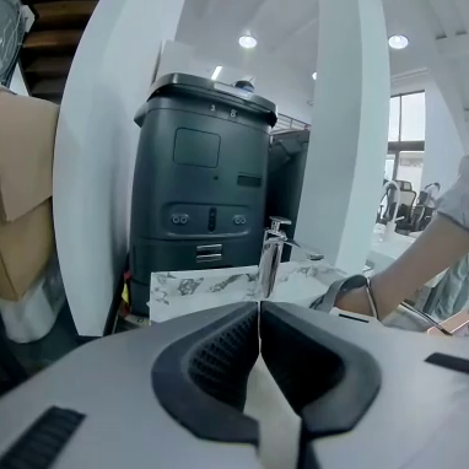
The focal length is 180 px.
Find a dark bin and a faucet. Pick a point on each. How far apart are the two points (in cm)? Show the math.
Dark bin: at (197, 182), depth ≈ 63.7 cm
Faucet: at (271, 252), depth ≈ 35.6 cm
Difference across the image ≈ 30.6 cm
Depth difference = 63.7 - 35.6 = 28.1 cm
Total distance = √(difference across the image² + depth difference²) = √(30.6² + 28.1²) = 41.5 cm
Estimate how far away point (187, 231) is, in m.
0.648
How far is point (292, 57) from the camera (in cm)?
390.8
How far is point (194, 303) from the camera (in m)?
0.322
